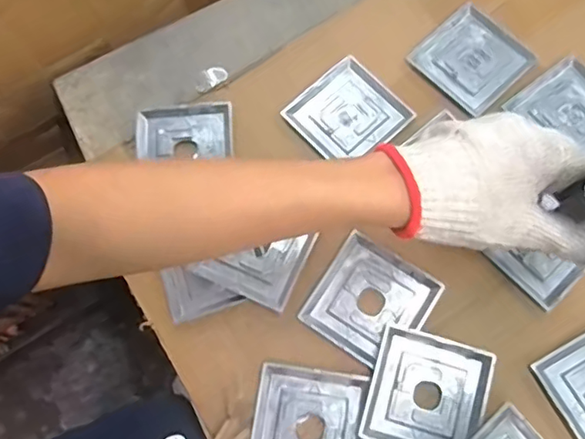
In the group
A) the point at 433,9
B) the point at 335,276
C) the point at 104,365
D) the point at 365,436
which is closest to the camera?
the point at 365,436

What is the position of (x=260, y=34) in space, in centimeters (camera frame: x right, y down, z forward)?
(-3.2, -18.8, 55.4)

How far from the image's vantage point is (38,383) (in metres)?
1.151

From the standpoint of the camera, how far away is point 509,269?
0.459 meters

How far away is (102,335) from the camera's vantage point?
46.49 inches

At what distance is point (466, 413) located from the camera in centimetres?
42.4

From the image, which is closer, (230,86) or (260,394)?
(260,394)

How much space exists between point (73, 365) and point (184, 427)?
770mm

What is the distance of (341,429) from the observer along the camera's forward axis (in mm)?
434

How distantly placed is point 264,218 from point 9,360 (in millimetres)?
969

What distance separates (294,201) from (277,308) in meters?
0.147

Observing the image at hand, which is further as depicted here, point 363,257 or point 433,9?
point 433,9

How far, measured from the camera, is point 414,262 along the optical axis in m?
0.466

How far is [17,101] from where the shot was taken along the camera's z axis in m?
0.565

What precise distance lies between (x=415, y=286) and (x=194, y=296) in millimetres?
187

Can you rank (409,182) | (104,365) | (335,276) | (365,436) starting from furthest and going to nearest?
(104,365) → (335,276) → (365,436) → (409,182)

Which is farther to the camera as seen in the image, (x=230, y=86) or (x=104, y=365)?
(x=104, y=365)

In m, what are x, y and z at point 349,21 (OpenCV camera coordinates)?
(0.056, -0.194, 0.534)

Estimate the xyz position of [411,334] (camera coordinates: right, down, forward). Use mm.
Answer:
(97, 93, 441)

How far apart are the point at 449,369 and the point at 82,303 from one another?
2.382 ft

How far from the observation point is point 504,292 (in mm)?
455

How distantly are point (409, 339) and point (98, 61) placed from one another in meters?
0.404

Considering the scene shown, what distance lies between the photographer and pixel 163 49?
55.1 centimetres
